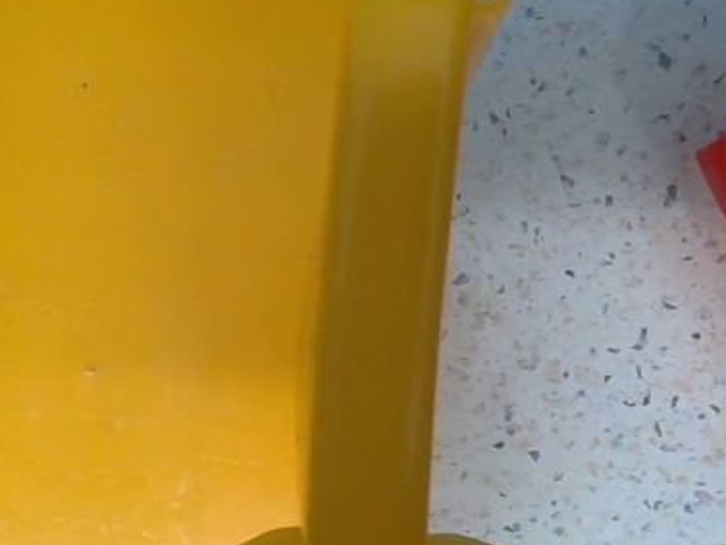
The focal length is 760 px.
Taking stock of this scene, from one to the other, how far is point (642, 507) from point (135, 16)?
154mm

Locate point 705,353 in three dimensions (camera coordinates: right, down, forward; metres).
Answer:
(0.081, 0.019, 0.176)

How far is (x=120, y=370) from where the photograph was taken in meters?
0.144

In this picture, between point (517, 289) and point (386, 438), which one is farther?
point (517, 289)

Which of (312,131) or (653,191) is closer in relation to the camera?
(312,131)

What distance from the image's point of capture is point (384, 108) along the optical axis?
0.209 feet

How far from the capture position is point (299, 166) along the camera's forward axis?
0.468ft

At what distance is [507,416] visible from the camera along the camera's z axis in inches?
7.03

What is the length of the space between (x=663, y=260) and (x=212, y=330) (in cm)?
10.6

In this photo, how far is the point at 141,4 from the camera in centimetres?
14.2

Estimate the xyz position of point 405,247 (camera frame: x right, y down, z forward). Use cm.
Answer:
(0.4, -0.2, 6.3)

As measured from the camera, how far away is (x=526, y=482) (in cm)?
17.8

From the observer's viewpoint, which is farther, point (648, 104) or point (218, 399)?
point (648, 104)

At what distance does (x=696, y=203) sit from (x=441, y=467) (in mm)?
87

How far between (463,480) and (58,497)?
90 mm

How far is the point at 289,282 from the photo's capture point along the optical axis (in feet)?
0.473

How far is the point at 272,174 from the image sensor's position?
0.143m

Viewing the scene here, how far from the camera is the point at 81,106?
0.469 ft

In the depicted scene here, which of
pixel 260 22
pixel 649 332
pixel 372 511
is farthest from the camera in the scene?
pixel 649 332

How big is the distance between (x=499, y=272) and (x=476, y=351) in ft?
0.064

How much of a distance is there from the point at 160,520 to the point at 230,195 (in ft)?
0.210

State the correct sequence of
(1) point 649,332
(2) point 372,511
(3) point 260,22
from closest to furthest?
(2) point 372,511, (3) point 260,22, (1) point 649,332

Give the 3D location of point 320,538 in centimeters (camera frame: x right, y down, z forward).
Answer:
(-0.4, 2.2, 6.2)
